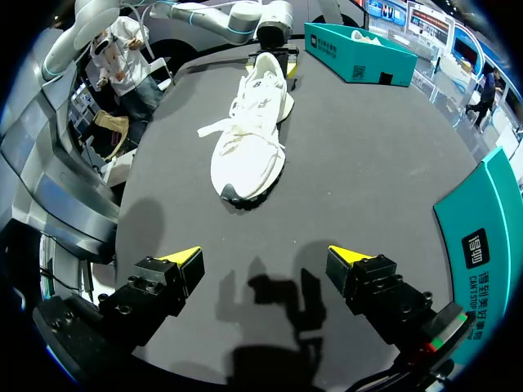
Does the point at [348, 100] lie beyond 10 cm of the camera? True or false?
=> True
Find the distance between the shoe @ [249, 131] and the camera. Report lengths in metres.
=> 0.233 m
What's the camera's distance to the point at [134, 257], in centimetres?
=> 22.8 cm
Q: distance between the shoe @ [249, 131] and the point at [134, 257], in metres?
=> 0.297 m
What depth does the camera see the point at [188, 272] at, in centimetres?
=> 8.5 cm
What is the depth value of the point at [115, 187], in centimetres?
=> 64.5 cm
